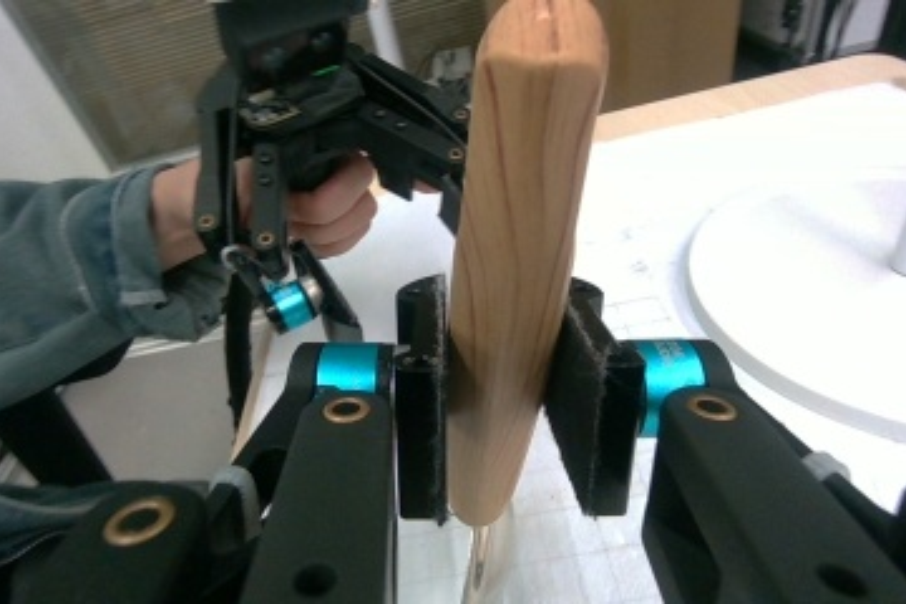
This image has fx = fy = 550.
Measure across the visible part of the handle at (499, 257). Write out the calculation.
True size ~ 1.7 cm
Endpoints: (455, 250), (569, 269)
Apparent size = sqrt((569 - 455)**2 + (269 - 250)**2) = 116 px
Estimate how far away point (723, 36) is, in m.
1.67
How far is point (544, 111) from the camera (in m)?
0.07
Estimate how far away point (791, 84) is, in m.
0.52
